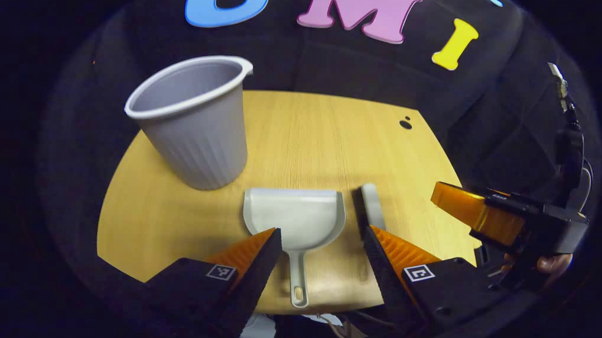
Q1. What margin of depth does point (377, 167) have over point (226, 263)? Measure in mm. Roughly is fine. Number only.
A1. 342

Q2. Need the farther of point (253, 248) and point (386, 278) from the camera.
A2. point (253, 248)

Q3. If I drew a straight line from point (253, 248) to point (215, 265), how long would it be? Measure in mm. Roughly is fine. Number only.
A3. 38

Q4. Which object, point (446, 274) or point (215, 265), has more distance to the camera?
A4. point (215, 265)

Q5. From the camera, how far is point (237, 206)? Measure in mm. Roughly is fine. Number only.
A5. 352

Q6. how far is it point (377, 167) to point (446, 274)
Measure in mm. Roughly is fine. Number only.
A6. 402

Q7. Point (237, 206) and point (226, 263): distance? Measure in mm. Roughly is fine. Number only.
A7. 273

